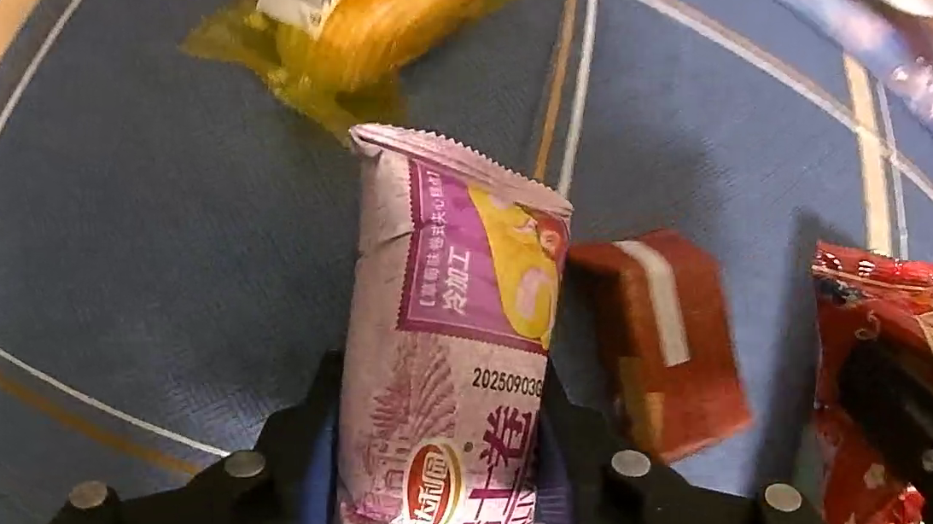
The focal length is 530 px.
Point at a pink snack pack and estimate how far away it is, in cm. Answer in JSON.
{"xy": [463, 372], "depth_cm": 9.3}
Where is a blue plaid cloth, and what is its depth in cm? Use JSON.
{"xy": [90, 201], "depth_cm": 14.2}
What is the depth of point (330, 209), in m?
0.16
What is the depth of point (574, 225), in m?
0.17
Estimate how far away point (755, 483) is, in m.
0.16
